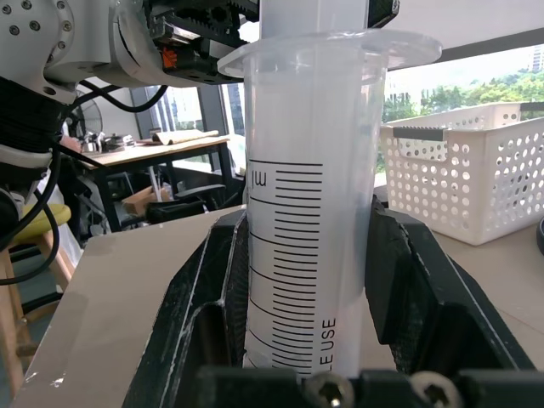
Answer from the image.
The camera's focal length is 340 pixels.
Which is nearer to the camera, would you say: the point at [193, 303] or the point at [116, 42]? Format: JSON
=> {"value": "point at [193, 303]"}
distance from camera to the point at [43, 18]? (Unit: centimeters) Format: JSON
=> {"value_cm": 19.1}
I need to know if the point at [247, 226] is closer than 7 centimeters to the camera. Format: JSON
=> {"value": false}
